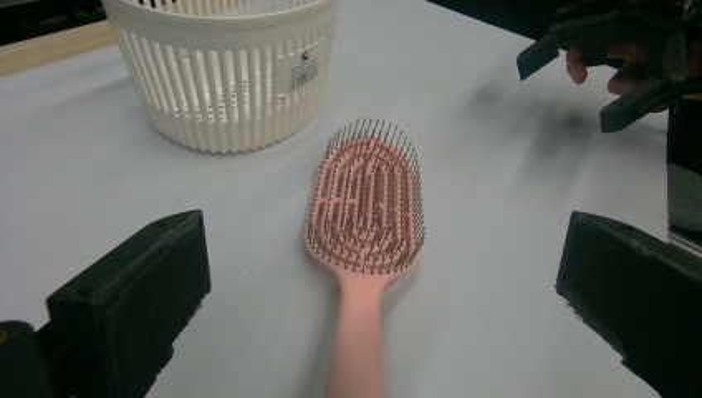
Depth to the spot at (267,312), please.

About 193 millimeters

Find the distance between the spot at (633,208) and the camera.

About 296 millimeters

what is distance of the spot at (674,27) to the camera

About 260 millimeters

